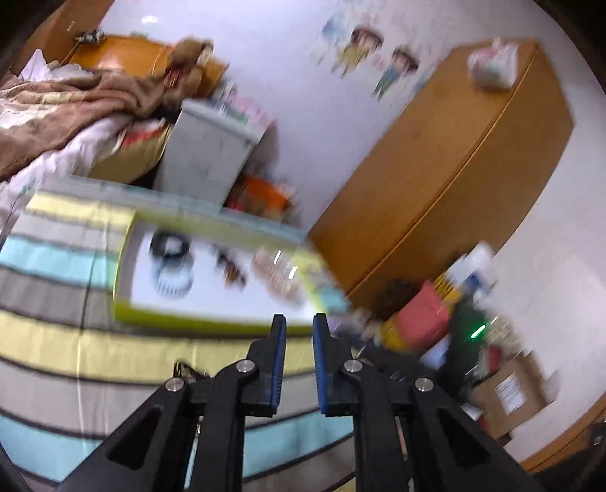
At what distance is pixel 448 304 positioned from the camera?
2.553 ft

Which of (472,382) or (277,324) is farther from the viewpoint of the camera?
(472,382)

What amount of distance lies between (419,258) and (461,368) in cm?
78.8

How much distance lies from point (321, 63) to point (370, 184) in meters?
0.83

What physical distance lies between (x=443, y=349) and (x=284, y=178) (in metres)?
1.28

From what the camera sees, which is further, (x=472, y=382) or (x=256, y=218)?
(x=256, y=218)

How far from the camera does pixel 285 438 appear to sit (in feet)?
0.63

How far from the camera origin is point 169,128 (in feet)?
2.71

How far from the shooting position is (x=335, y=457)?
0.20m

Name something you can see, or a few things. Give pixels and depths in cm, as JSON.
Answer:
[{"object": "tray", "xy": [128, 244], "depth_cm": 23.3}]

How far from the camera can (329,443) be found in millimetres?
209

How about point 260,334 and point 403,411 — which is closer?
point 403,411

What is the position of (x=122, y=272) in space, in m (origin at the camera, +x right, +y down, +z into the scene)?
(-0.200, 0.014, 0.208)

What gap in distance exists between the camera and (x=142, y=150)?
0.69 metres

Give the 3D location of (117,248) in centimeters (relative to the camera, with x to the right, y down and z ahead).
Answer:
(-23.1, -1.5, 23.0)

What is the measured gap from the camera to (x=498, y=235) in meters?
0.80

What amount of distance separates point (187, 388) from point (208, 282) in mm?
239

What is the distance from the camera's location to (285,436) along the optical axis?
193mm
